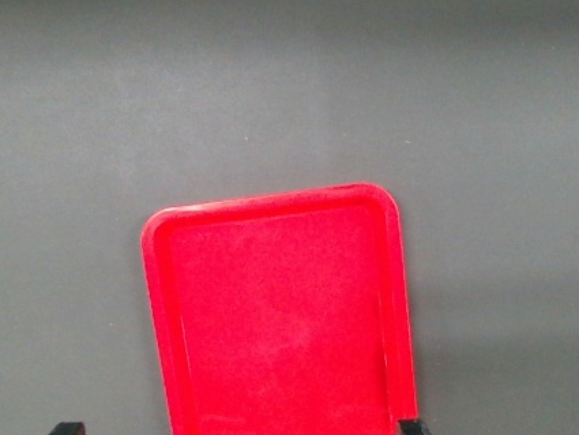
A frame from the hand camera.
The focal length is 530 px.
- the depth at the red tray near x=278, y=340? Measure in centimetres. Tell me briefly.
- Looks like 57.9 centimetres.
- Work out how far the spot at pixel x=333, y=92 is from the camera's viewpoint. Measure in centimetres. Tell me briefly.
- Around 56.1 centimetres.
- What's the z-distance of the spot at pixel x=93, y=407 from the camera? Measure in centimetres. Tell me briefly.
- It's roughly 58.7 centimetres from the lens.
